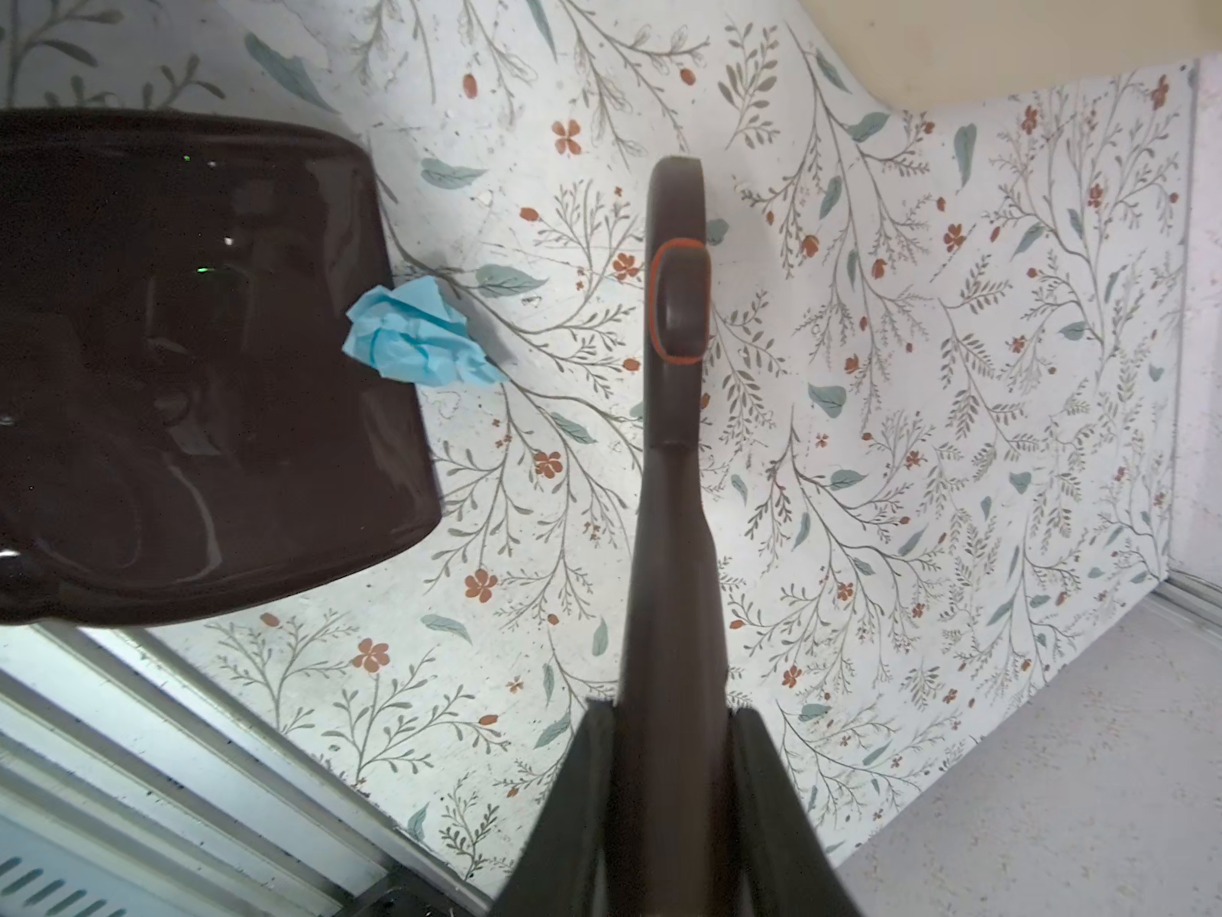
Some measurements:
- If you flipped this picture across its horizontal axis, on which side of the light blue paper scrap at pixel (414,333) would the dark brown dustpan at pixel (168,365) be: left or right?
a. right
b. left
- b. left
- In a depth image where larger numbers mean farther from the camera, which would have the smaller value, the brown brush handle at pixel (672,476) or the light blue paper scrap at pixel (414,333)?
a. the light blue paper scrap
b. the brown brush handle
- b. the brown brush handle
- After a left-right flip of the picture, where would the dark brown dustpan at pixel (168,365) sit relative to the brown brush handle at pixel (672,476): right or left?
a. left
b. right
- b. right
- If you faced the camera, which of your ears, left or right, would be farther from the light blue paper scrap at pixel (414,333)?
a. left
b. right
- a. left
